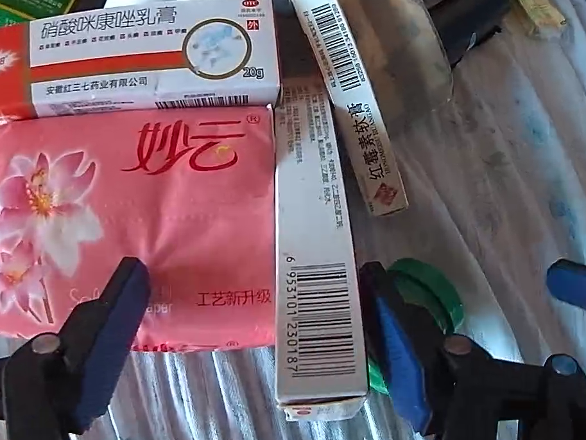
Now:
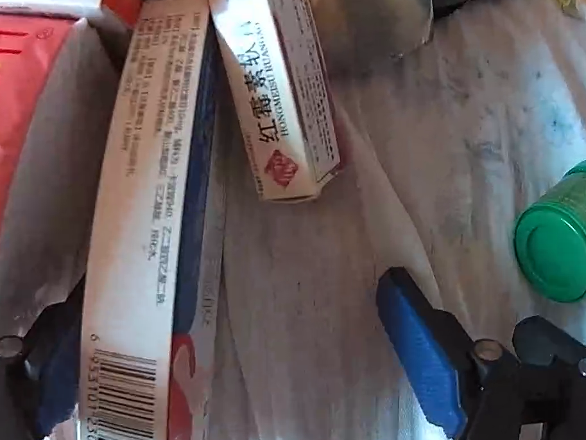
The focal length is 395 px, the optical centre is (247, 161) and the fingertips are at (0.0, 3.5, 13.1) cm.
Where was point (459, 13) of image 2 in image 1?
[459, 64]
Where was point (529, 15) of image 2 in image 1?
[505, 50]
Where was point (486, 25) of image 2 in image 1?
[477, 68]
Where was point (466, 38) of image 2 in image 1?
[467, 82]
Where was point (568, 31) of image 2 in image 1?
[536, 55]
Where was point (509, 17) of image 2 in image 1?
[492, 57]
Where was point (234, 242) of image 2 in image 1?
[365, 242]
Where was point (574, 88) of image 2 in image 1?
[546, 101]
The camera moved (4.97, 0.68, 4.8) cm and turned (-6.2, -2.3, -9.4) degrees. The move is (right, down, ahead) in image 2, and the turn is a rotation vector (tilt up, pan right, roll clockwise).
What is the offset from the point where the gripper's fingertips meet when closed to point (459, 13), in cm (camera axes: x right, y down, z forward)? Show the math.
Match in image 1: (459, 64)
Lens distortion: too large to triangulate
Depth by eye: about 14.5 cm
Right of the camera: about 9.3 cm
Down from the camera: about -6.5 cm
Offset = (right, down, depth) - fingertips = (9.3, -6.5, 14.5) - (0.0, 3.5, 13.1) = (9.3, -10.0, 1.4) cm
Between the fingers? no
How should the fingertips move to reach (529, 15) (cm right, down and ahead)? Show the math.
Match in image 1: (505, 50)
Lens distortion: too large to triangulate
Depth by eye: about 14.8 cm
Right of the camera: about 13.9 cm
Down from the camera: about -7.2 cm
Offset = (right, down, depth) - fingertips = (13.9, -7.2, 14.8) - (0.0, 3.5, 13.1) = (13.9, -10.7, 1.7) cm
Between the fingers? no
